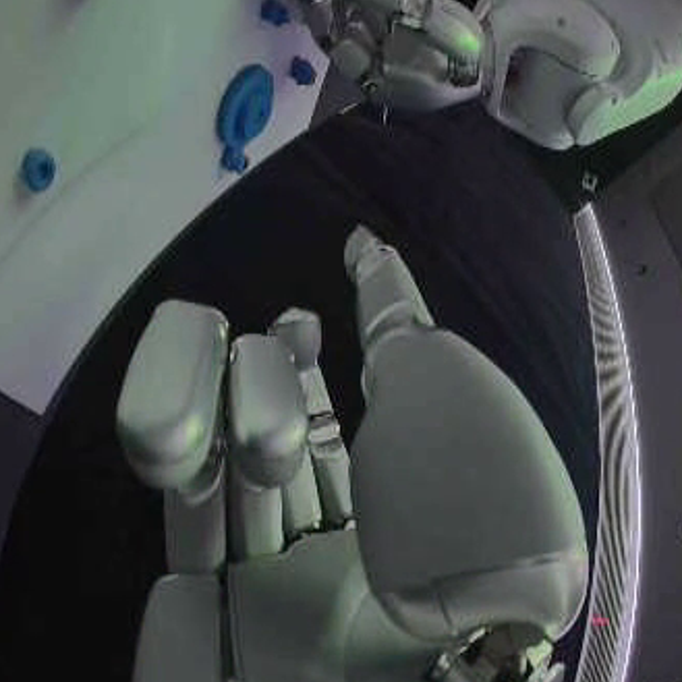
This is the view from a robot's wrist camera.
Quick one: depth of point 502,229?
Looks like 1.168m.

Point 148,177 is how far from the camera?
That's 0.157m.

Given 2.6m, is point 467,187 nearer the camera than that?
yes

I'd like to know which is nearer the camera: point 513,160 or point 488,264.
It looks like point 488,264 is nearer.

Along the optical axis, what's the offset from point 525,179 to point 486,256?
Just about -0.578m.

